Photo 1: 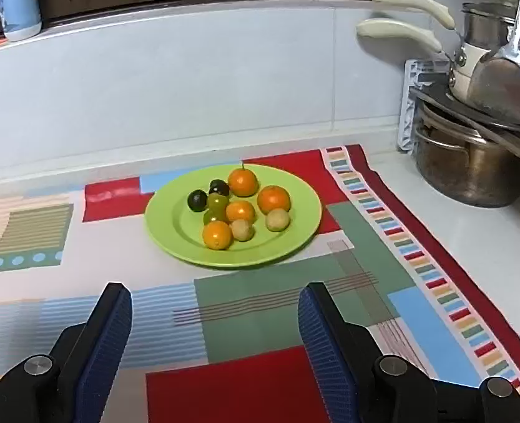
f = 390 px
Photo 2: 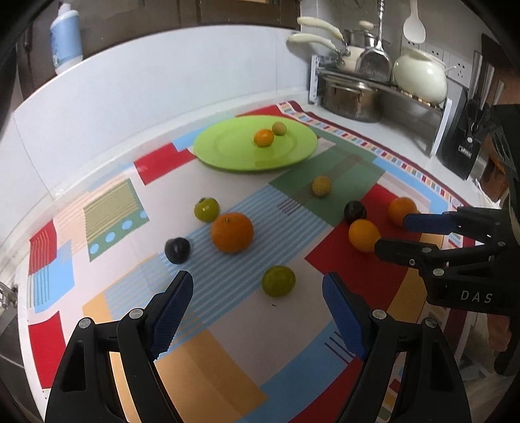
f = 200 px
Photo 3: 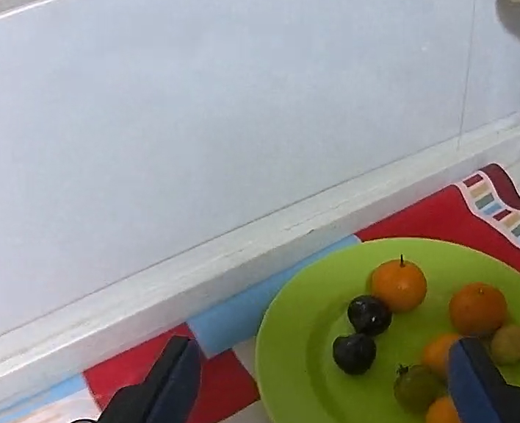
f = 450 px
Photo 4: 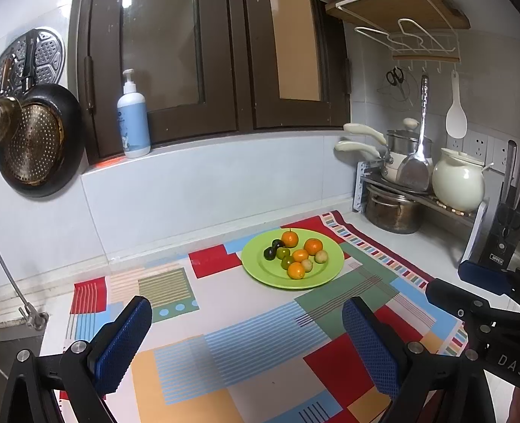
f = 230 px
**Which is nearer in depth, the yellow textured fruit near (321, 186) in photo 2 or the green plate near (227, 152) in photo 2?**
The yellow textured fruit.

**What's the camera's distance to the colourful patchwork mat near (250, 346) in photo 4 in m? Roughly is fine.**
0.30 meters.

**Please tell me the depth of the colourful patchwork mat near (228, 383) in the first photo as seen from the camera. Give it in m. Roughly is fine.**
0.30 meters.

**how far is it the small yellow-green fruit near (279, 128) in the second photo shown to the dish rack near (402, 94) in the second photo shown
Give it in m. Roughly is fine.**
0.33 meters.

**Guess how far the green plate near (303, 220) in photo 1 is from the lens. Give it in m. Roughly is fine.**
0.46 meters.

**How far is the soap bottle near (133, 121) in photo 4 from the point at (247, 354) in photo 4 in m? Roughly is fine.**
0.45 meters.

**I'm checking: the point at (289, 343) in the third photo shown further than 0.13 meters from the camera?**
Yes.

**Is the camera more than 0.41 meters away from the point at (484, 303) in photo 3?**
No.

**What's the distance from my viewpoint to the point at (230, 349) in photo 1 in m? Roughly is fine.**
0.33 meters.

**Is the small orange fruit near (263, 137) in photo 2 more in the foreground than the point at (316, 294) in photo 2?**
No.

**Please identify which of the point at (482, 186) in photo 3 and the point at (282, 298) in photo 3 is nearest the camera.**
The point at (282, 298) in photo 3.

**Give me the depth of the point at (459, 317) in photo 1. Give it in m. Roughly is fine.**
0.34 meters.

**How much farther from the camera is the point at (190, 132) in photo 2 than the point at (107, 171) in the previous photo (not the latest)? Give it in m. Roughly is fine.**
0.11 meters.

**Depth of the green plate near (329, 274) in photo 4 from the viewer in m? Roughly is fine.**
0.42 meters.

